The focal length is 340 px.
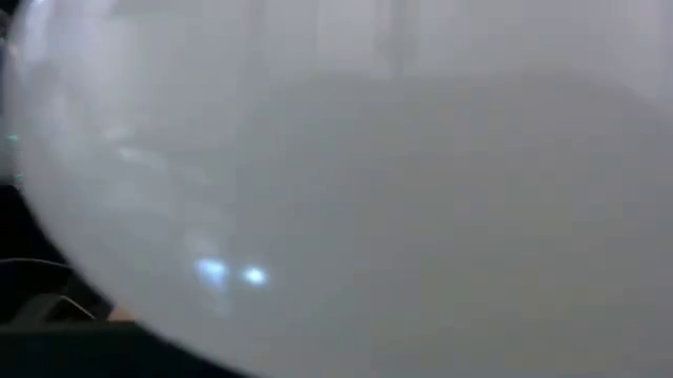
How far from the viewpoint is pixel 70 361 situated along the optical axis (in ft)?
0.12

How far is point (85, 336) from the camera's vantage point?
3.5 cm

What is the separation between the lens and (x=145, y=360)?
1.40 inches

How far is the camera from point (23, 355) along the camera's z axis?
3.5 centimetres

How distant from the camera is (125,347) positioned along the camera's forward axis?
0.04 metres

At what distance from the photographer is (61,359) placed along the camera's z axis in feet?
0.12

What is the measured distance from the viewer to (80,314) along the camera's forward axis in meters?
0.28

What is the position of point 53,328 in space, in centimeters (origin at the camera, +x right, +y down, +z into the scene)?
(-2.9, 1.4, 3.5)

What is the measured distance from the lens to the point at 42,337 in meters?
0.04

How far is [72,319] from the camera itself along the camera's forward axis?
27.0 centimetres
